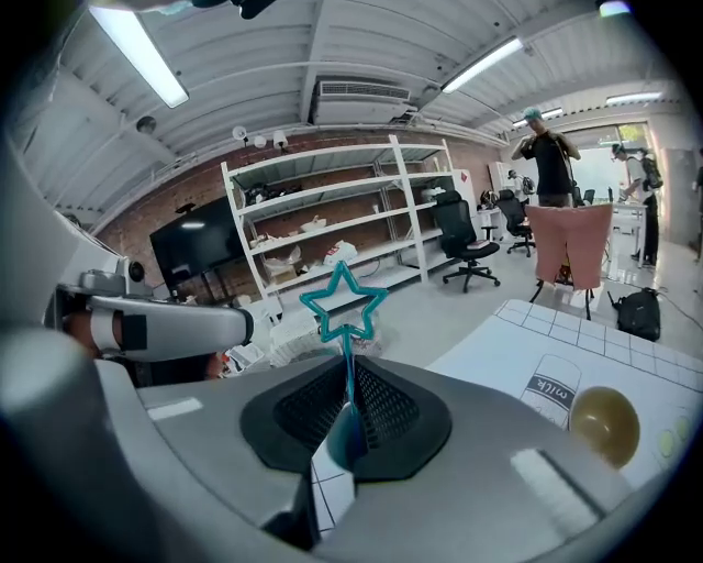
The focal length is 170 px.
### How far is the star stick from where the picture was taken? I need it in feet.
6.2

